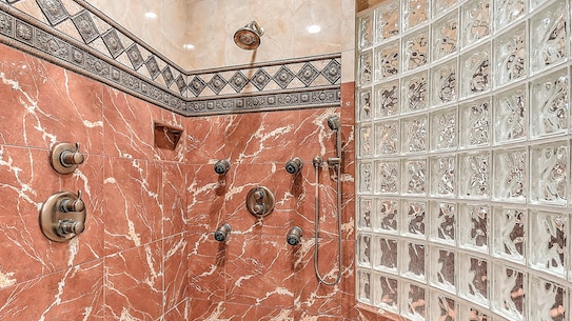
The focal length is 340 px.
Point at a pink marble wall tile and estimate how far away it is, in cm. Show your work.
Location: (22, 215)
Edges: (24, 280), (44, 149)
Size in the image = √((44 - 24)² + (280 - 149)²) = 133 px
Real size ≈ 41.1 cm
Depth = focal length × real size / size in the image = 340 × 41.1 / 133 = 105.1 cm
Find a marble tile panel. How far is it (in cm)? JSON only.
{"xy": [39, 102], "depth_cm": 109.1}
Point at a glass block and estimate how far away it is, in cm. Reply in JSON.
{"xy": [549, 36], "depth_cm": 94.6}
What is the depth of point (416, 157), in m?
1.381
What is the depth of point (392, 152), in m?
1.498
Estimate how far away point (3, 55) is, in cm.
98.8
